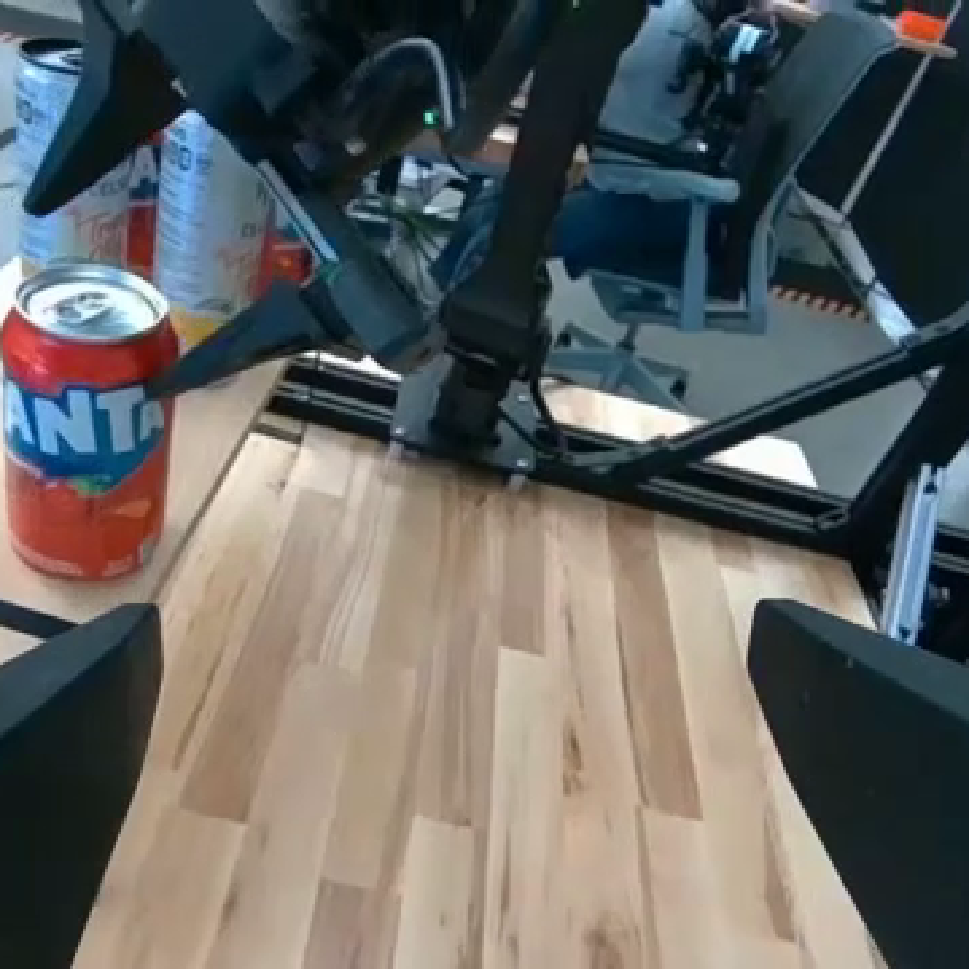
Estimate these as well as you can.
alignment offset from the tool axis to the tall can at [213, 200]: 9.7 cm left, 4.4 cm up
the tall can at [213, 200] forward separation from the fingertips along the tool axis: 36.0 cm
